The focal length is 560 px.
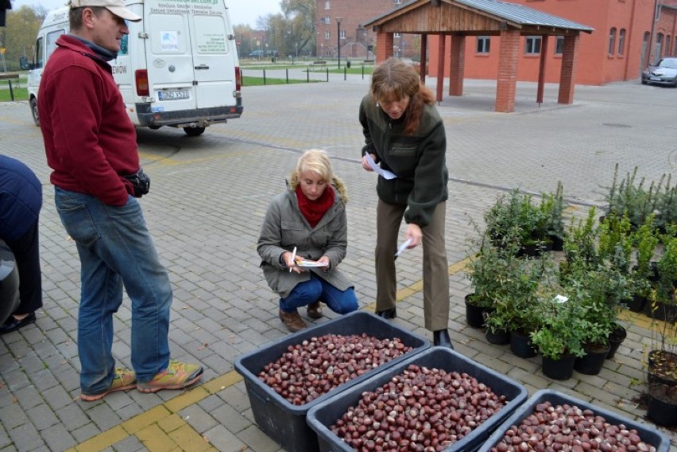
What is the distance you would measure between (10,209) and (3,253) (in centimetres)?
40

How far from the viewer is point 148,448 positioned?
2.85 meters

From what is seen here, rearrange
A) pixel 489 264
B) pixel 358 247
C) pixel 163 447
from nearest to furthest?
pixel 163 447
pixel 489 264
pixel 358 247

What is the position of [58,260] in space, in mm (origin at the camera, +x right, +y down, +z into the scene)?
(-2722, 336, 5461)

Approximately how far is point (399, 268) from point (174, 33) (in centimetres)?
751

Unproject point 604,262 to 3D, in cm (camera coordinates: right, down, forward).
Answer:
(198, 27, 419)

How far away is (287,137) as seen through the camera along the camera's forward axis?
13.0 metres

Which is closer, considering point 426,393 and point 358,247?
point 426,393

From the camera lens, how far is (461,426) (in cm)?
252

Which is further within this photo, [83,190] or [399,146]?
[399,146]

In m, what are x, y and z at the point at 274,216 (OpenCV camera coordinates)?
(-0.43, -0.06, 3.76)

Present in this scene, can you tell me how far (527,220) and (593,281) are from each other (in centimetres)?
174

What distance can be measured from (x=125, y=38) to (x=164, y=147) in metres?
2.42

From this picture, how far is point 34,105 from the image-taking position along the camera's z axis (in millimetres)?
14859

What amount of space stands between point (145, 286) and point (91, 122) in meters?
0.90

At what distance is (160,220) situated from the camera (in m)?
6.77

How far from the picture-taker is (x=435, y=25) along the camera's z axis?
16969 mm

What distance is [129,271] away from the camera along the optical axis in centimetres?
288

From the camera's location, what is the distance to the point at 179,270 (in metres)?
5.16

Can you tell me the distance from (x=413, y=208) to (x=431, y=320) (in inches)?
31.3

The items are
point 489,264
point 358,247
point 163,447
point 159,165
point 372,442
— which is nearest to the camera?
point 372,442

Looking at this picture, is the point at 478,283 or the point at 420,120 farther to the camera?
the point at 478,283

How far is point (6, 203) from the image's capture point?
142 inches
